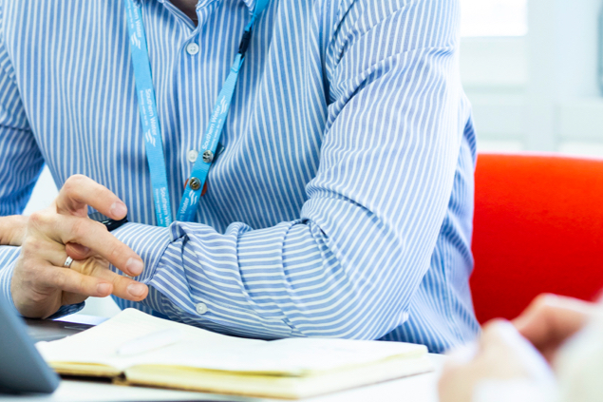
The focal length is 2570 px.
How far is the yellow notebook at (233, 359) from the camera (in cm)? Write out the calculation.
Edge pixels: (62, 339), (395, 378)
Real size ≈ 23.0 cm
Size in the image = √((395 − 62)² + (378 − 339)²) = 335 px
Depth = focal length × real size / size in the image = 2570 × 23.0 / 335 = 176.4 cm
